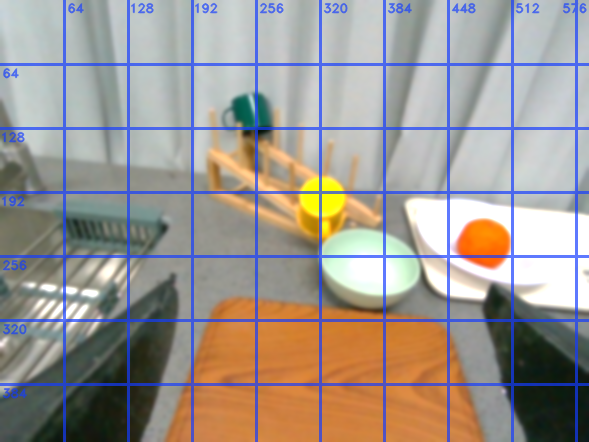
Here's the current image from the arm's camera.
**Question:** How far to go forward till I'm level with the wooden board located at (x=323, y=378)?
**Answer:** Something like 7 in.

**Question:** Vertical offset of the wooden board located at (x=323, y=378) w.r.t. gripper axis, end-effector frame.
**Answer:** That's 11 in down, gripper frame.

